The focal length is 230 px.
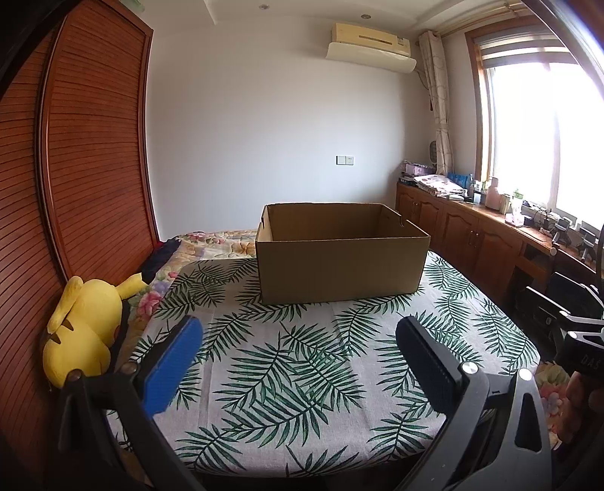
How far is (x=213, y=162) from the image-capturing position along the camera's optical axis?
1.91 metres

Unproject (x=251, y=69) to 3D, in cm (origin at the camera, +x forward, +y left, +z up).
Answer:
(157.6, 43.5, 162.4)

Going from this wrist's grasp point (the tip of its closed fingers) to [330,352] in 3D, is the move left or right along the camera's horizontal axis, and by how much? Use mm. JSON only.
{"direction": "right", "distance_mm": 41}

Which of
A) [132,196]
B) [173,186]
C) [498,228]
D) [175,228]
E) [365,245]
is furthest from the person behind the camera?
[175,228]

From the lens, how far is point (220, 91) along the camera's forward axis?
1.63 metres

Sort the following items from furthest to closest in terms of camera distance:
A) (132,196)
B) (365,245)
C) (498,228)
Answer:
(498,228)
(132,196)
(365,245)

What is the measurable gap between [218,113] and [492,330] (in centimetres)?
225.2

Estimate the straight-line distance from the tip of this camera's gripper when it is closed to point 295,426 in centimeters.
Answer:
16.6

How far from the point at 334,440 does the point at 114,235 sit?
1.04 metres

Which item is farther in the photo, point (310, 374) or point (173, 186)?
point (173, 186)

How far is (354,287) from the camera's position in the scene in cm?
39.3

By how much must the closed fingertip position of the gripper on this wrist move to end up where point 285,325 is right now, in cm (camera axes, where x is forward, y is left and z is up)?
(21.9, 2.4, -8.2)

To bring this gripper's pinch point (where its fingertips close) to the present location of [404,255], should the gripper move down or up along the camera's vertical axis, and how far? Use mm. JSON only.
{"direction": "up", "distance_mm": 27}

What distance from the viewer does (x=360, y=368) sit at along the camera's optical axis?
27.0 cm

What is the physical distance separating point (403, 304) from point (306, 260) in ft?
0.66

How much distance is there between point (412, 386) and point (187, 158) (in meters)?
2.25

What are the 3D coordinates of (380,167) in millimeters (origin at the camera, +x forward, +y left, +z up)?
(2110, -796, 832)

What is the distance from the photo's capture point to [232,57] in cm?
149.0

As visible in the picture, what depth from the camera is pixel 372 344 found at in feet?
1.01

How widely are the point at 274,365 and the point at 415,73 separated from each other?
275.7cm

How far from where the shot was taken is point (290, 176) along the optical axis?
206.5 centimetres

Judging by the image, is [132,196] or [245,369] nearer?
[245,369]

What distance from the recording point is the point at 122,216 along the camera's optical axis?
81.9cm

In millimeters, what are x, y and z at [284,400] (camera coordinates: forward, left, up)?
(228, 18, -173)

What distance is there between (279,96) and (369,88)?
868 millimetres

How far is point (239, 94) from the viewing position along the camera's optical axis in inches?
65.85

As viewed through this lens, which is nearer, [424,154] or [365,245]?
[365,245]
